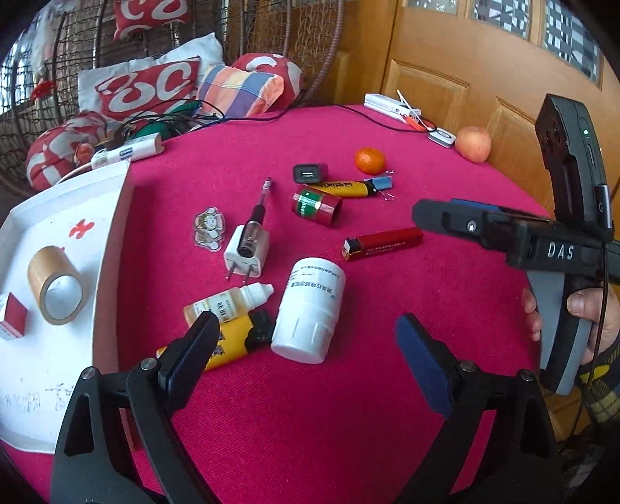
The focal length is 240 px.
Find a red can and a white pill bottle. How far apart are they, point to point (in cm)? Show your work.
Red can: at (318, 206), depth: about 20.4 cm
White pill bottle: at (310, 306), depth: about 12.7 cm
Difference in the image plane: about 7.0 cm
Depth difference = 20.4 - 12.7 = 7.7 cm
Straight-line distance = sqrt(difference in the image plane^2 + depth difference^2) = sqrt(7.0^2 + 7.7^2) = 10.4 cm
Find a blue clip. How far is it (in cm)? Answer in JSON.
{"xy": [382, 184], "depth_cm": 26.4}
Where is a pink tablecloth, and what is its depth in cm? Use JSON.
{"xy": [310, 407], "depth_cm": 11.9}
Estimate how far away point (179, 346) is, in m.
0.076
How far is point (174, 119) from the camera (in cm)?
43.2
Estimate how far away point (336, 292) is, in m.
0.137
